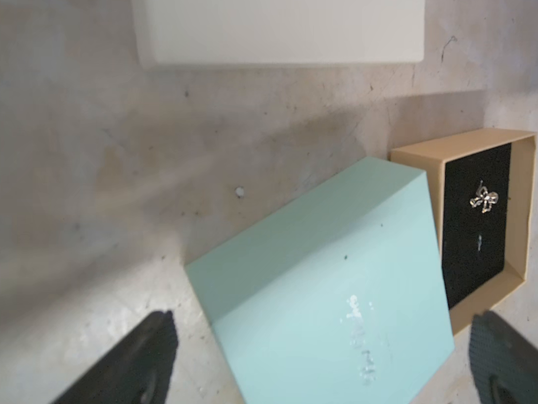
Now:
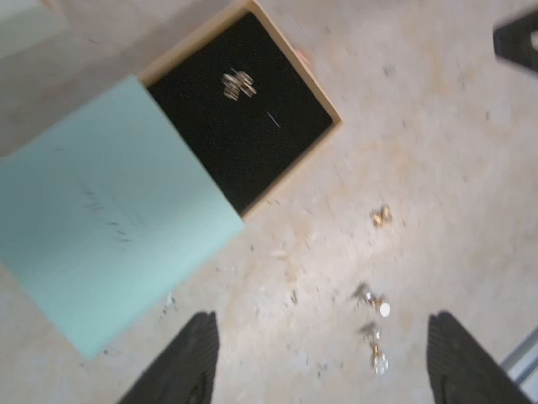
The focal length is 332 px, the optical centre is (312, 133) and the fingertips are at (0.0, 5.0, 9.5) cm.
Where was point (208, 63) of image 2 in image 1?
[472, 165]
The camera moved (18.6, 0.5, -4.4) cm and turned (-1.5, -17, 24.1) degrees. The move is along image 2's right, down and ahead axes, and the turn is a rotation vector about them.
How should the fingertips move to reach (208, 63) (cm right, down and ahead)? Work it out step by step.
Same point in image 1: (472, 165)
Lens distortion: small
Corrected for the turn = (472, 165) rotated by (1.5, 17, -24.1) degrees = (613, 55)
Disparity in x = 613 - 208 = 405 px
Pixels from centre = 613 - 312 = 301 px
Depth = (focal length · move right - pixels from centre · move ahead) / disparity = (332 · 18.6 - 301 · (-4.4)) / 405 = (6175.2 - (-1324.4)) / 405 = 7499.6 / 405 = 18.5 cm
Right of the camera ≈ -5.8 cm
Down from the camera ≈ -3.7 cm
From the fingertips = (right, down, depth) - fingertips = (-5.8, -3.7, 18.5) - (0.0, 5.0, 9.5) = (-5.8, -8.7, 9.0) cm
Between the fingers? no
